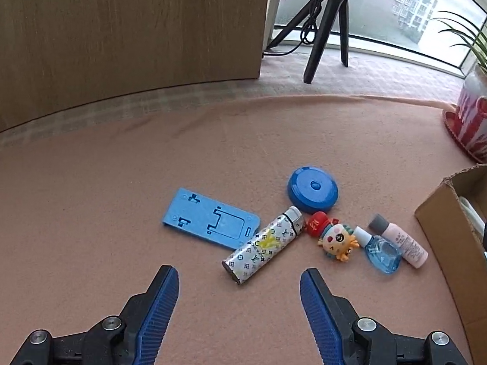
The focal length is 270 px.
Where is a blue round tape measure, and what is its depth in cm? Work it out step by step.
Pixel: (313, 189)
Endpoints: (291, 175), (334, 205)
Size in the image = √((334 − 291)² + (205 − 175)²) = 52 px
True size ≈ 4.9 cm
Distance = focal length × true size ÷ size in the image = 270 × 4.9 ÷ 52 = 25.4 cm
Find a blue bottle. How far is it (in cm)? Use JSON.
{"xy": [380, 254], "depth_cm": 21.4}
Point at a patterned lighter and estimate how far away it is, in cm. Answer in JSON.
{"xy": [263, 245], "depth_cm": 20.7}
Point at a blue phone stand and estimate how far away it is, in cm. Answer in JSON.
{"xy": [210, 224], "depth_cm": 21.9}
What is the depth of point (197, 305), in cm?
18.8
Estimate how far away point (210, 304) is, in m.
0.189
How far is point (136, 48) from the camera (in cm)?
27.0
